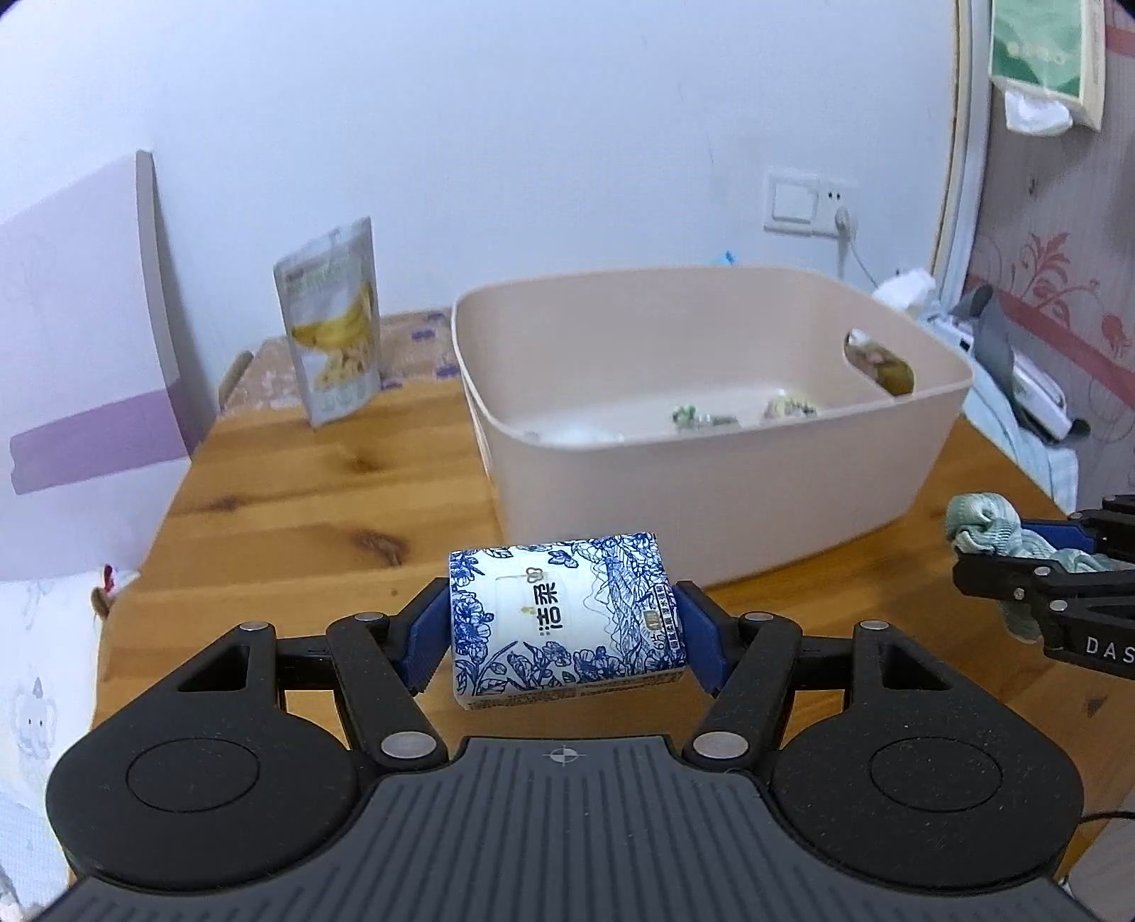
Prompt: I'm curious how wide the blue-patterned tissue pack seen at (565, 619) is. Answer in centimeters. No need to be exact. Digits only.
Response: 6

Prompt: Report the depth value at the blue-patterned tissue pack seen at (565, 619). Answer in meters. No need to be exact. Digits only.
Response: 0.13

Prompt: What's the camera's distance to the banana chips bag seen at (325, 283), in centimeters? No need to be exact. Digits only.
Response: 37

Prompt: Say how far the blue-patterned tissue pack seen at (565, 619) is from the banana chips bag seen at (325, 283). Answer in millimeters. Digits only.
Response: 356

